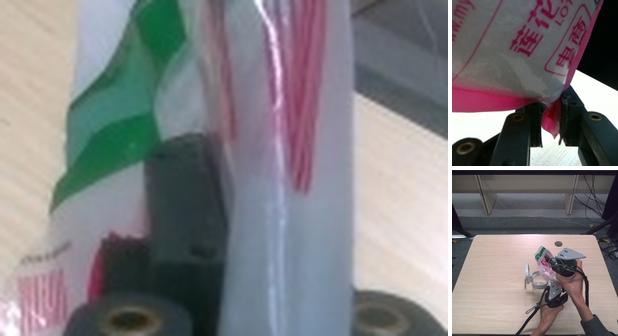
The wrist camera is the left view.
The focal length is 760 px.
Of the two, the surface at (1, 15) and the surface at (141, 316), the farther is the surface at (1, 15).
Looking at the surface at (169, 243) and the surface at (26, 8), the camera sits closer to the surface at (169, 243).
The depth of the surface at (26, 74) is 48.7 cm.
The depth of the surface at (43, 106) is 46.5 cm.
